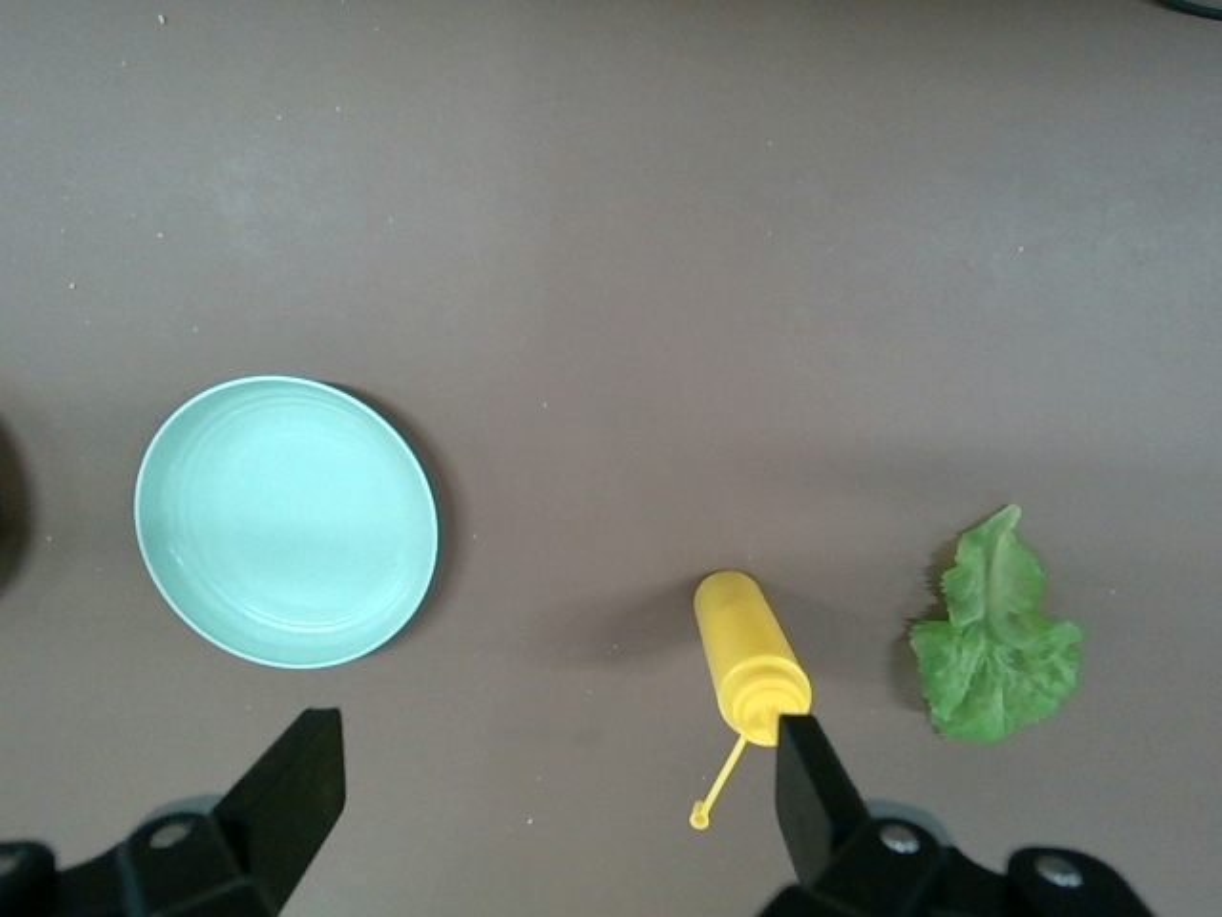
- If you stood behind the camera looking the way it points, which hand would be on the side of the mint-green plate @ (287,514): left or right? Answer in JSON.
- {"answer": "left"}
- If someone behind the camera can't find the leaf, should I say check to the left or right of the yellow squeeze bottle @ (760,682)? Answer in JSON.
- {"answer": "right"}
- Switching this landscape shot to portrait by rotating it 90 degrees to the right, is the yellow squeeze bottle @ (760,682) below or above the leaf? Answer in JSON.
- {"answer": "above"}
